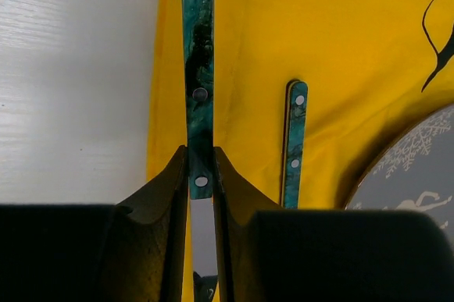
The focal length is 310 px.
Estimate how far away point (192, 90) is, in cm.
12.5
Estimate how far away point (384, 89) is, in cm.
21.6
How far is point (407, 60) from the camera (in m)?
0.21
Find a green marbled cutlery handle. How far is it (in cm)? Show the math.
Position in the image: (198, 45)
Opposite edges: (184, 68), (213, 68)
Span in the image = 213 - 184 = 29 px
Actual span: about 1.1 cm
Distance = focal length * actual span / span in the image = 310 * 1.1 / 29 = 11.8 cm
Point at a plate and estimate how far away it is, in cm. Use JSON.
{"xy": [415, 194], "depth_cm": 28.5}
